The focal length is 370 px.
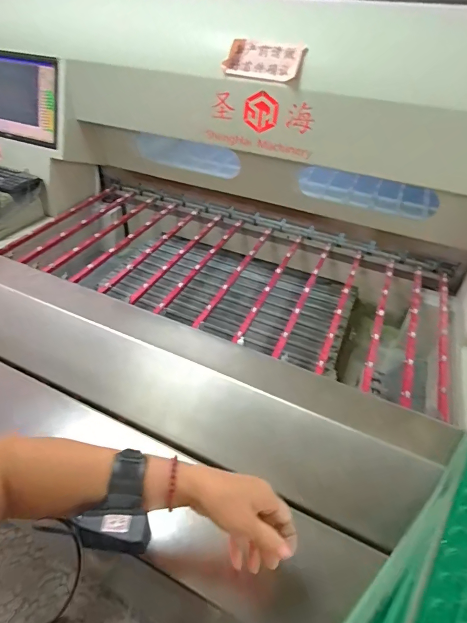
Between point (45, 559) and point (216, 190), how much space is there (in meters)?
1.334

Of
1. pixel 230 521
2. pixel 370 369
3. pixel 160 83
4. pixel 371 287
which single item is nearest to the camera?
pixel 230 521

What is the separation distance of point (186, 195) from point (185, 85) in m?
0.370

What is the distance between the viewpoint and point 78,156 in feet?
4.088

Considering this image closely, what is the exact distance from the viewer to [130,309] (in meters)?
0.835

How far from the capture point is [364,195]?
61.50 inches

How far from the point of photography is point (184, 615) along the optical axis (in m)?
1.168

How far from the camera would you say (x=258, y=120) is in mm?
961

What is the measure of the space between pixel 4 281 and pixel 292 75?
87.1cm

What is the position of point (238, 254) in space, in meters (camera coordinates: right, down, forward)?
(0.018, -0.222, 1.414)

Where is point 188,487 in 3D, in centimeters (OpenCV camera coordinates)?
(-4.7, 18.2, 39.2)

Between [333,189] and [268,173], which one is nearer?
[268,173]

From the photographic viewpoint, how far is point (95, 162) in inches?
50.90

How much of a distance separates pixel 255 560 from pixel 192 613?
994mm

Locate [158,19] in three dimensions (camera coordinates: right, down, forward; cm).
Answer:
(-22.4, -86.9, 105.7)

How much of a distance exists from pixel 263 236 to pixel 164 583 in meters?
1.147

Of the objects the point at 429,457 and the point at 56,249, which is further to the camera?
the point at 56,249

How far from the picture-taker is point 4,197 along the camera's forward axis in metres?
1.150

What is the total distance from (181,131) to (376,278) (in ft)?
2.666

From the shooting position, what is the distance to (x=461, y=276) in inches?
44.80

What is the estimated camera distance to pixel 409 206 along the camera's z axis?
1.509 metres

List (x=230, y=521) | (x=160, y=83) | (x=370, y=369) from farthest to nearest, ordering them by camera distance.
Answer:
(x=160, y=83) > (x=370, y=369) > (x=230, y=521)

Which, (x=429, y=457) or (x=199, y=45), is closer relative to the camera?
(x=429, y=457)
